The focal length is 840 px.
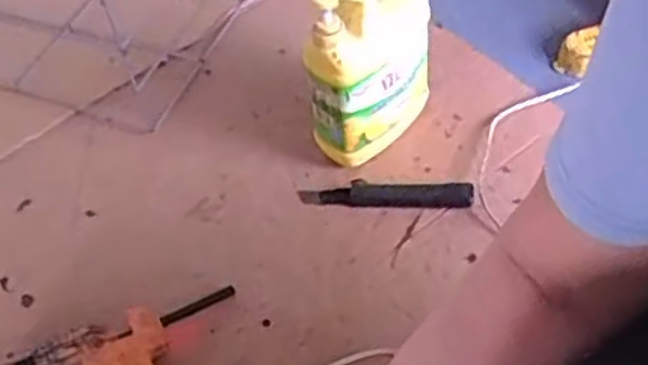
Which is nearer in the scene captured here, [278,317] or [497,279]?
[497,279]

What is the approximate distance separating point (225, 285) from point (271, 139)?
0.207 meters

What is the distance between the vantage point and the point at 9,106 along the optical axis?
1.062 metres

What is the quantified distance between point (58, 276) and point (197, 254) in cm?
15.2

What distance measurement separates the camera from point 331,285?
2.909 feet

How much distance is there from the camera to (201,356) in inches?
32.96

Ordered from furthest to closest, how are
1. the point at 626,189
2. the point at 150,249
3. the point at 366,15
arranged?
1. the point at 150,249
2. the point at 366,15
3. the point at 626,189

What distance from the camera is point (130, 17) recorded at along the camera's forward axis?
117.0cm

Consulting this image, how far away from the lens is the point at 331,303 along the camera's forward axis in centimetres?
87.1

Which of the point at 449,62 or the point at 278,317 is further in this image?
the point at 449,62

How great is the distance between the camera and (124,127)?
3.417 feet

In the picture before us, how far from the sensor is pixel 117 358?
80.8 centimetres

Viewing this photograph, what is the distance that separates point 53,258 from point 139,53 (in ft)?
0.965

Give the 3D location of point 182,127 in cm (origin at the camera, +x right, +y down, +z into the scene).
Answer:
(-17.1, -6.6, 102.5)

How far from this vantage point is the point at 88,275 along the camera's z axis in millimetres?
919

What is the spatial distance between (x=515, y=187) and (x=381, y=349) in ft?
0.823

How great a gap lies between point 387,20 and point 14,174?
18.93 inches

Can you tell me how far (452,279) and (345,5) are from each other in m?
0.301

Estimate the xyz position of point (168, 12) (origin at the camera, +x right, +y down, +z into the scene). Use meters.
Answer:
(-0.214, -0.234, 1.178)

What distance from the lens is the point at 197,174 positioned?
98.7 centimetres

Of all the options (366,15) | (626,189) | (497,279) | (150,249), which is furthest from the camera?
(150,249)

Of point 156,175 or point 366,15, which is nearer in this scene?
point 366,15

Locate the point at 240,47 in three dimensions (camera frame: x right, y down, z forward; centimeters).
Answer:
(-10.8, -17.7, 111.6)
